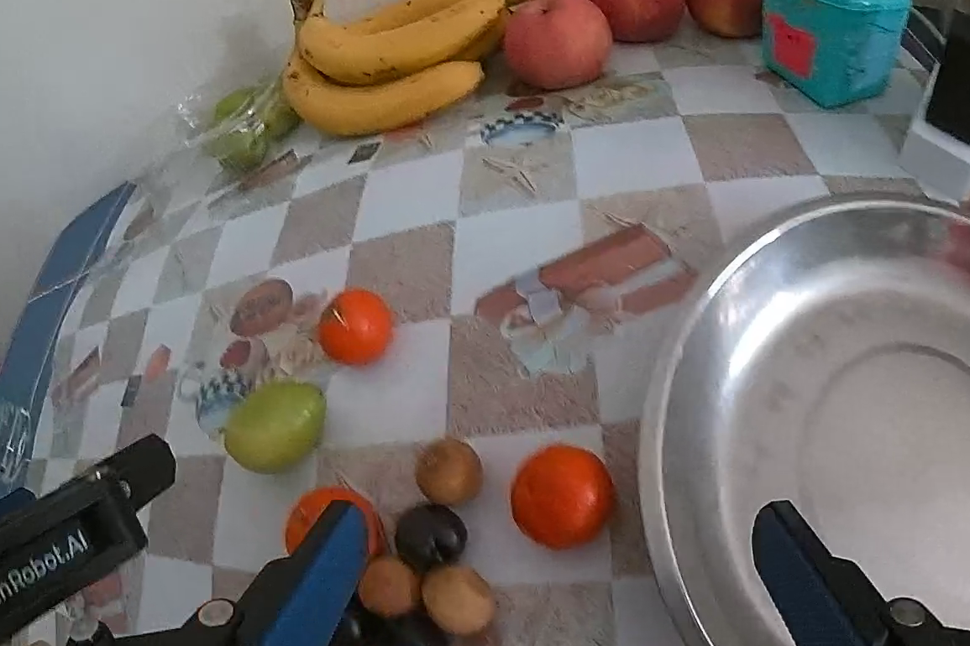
[request] What's the actual width across the orange near column 561, row 487 in cm? Roughly is fine.
[reply] 3 centimetres
